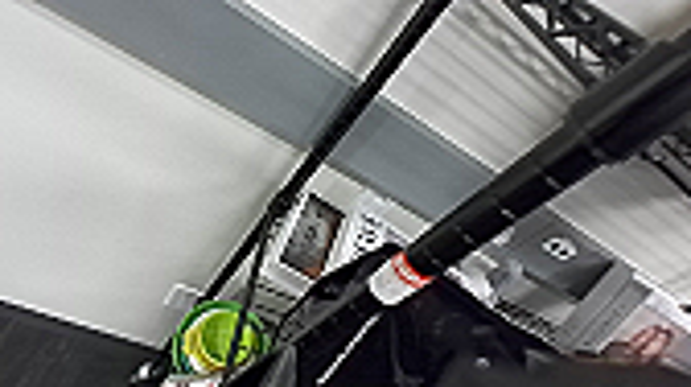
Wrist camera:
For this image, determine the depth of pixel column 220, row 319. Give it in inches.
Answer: 28.1 inches.
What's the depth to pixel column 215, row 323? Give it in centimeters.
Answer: 71.3 centimeters.
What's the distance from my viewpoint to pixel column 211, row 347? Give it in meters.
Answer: 0.701 meters.
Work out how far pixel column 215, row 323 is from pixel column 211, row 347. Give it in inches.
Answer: 1.8 inches.
